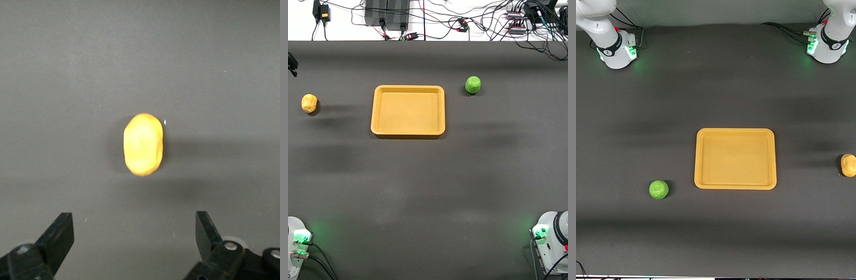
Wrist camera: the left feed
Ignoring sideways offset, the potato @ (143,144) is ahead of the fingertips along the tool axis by 15.9 cm.
